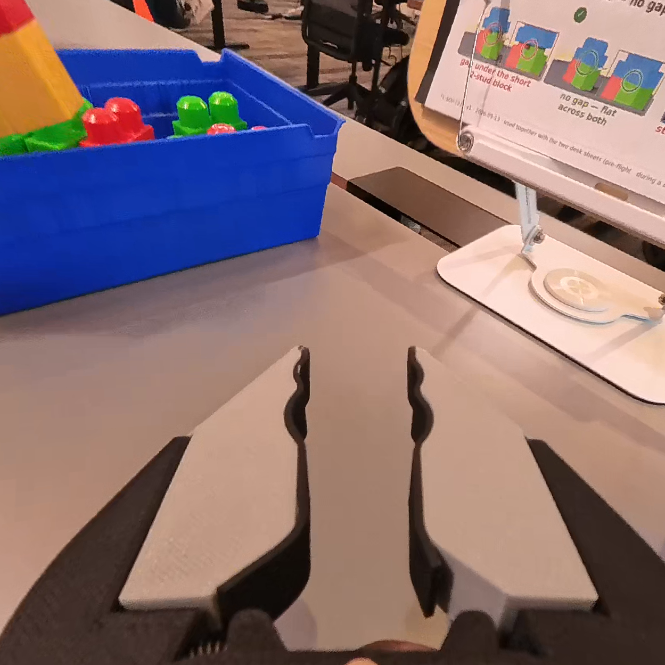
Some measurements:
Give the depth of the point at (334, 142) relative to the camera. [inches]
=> around 14.7 inches
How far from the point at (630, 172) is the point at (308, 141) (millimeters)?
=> around 223 millimeters
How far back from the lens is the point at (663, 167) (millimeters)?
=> around 237 millimeters
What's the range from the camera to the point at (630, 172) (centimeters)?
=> around 24.7 centimeters
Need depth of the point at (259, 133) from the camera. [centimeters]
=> around 33.0 centimeters
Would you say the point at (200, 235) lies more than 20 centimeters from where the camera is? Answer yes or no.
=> yes
